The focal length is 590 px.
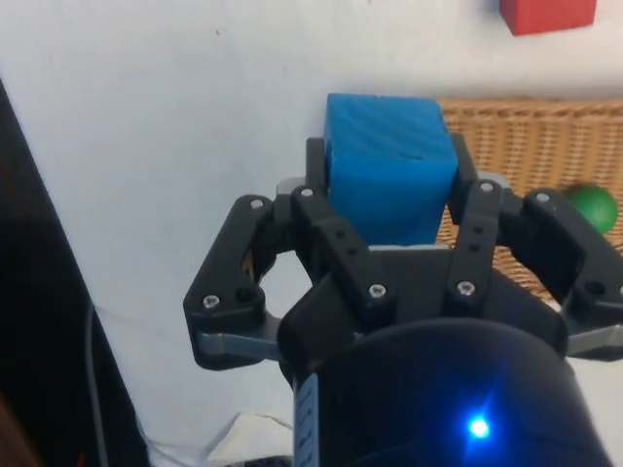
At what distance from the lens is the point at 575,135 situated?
1.544ft

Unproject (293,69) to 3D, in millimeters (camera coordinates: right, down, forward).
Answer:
(-15, -134, 457)

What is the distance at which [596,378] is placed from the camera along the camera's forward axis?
0.68 metres

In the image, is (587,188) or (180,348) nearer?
(587,188)

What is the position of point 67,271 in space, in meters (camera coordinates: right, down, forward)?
(-0.605, 0.069, 1.467)

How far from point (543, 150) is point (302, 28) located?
214 mm

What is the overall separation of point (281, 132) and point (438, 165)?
1.037 ft

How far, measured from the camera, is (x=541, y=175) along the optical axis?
49.4 cm

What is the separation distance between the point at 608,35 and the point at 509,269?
0.21 meters

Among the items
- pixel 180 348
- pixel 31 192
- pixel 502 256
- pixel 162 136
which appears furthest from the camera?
pixel 31 192

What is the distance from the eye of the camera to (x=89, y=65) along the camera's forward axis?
464 mm

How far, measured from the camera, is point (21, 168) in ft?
4.82

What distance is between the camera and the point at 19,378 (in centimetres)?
119.7

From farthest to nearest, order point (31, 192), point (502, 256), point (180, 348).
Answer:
point (31, 192), point (180, 348), point (502, 256)

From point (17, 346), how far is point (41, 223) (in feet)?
1.30

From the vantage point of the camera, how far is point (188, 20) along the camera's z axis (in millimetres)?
437

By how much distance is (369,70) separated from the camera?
454mm

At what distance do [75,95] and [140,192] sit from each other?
0.10m

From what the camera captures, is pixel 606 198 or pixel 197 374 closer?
pixel 606 198

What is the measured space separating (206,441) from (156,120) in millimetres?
481

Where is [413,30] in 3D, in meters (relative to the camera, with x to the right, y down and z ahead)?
(0.072, -0.155, 0.433)

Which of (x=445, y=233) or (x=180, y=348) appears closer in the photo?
(x=445, y=233)

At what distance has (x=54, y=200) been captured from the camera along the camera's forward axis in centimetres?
55.3
